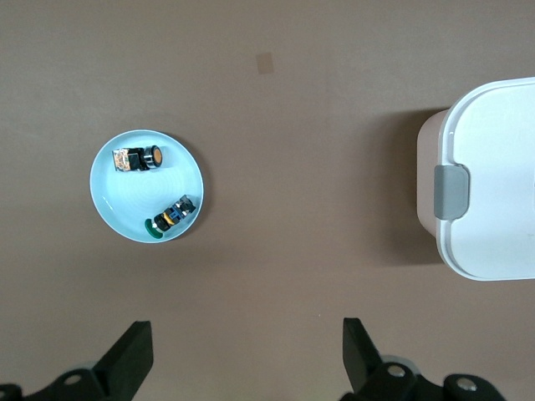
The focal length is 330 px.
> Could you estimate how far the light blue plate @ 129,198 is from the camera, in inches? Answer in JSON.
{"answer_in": 21}
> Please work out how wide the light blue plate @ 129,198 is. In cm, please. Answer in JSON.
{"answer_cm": 18}
